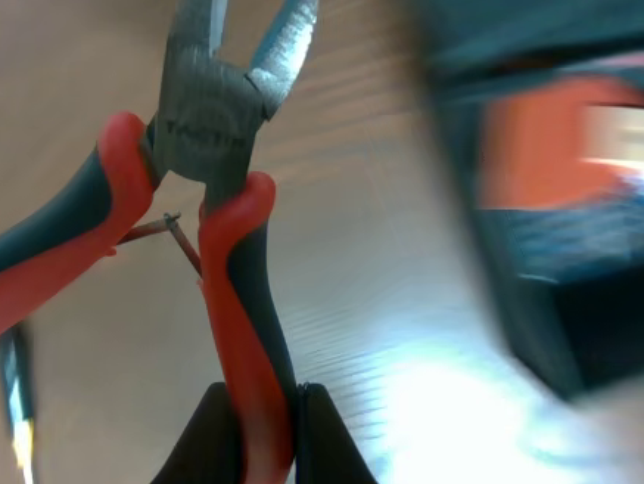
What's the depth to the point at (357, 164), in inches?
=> about 12.3 in
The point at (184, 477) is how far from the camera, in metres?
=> about 0.059 m
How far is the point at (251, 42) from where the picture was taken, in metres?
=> about 0.300 m
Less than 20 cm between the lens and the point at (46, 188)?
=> no
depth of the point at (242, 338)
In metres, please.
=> about 0.091 m
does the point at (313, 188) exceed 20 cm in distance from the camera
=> yes
